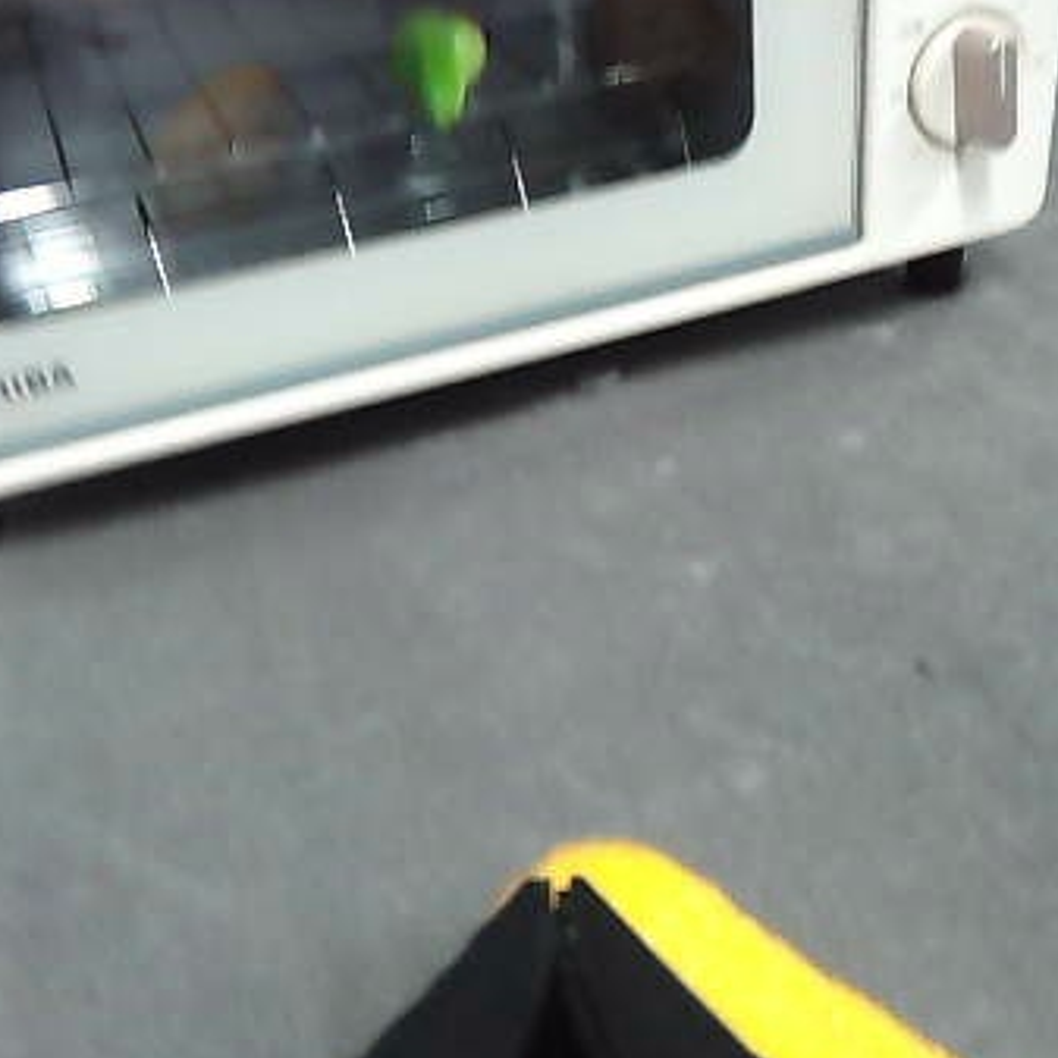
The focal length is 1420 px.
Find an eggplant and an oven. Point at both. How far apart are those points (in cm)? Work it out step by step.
Eggplant: pixel (444, 58), depth: about 37.7 cm
Oven: pixel (312, 340), depth: about 39.7 cm
Offset in the image plane: about 8.0 cm
Depth offset = 39.7 - 37.7 = 2.0 cm
Distance = sqrt(offset in the image plane^2 + depth offset^2) = sqrt(8.0^2 + 2.0^2) = 8.2 cm
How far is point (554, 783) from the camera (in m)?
0.313
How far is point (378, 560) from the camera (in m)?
0.389
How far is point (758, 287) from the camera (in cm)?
43.5
